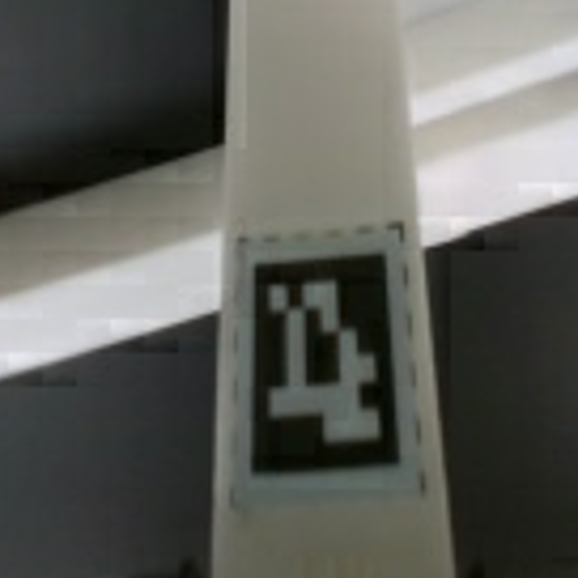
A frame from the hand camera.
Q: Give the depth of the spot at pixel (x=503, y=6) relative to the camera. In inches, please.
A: Roughly 9 inches.
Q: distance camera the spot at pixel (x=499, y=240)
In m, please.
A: 0.28 meters.
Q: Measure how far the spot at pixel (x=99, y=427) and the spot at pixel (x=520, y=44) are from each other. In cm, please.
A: Approximately 21 centimeters.
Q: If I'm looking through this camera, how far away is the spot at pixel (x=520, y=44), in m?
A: About 0.21 meters.
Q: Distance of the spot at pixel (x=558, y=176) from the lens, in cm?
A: Its depth is about 23 centimeters.
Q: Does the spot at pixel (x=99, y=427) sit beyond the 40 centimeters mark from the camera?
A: no
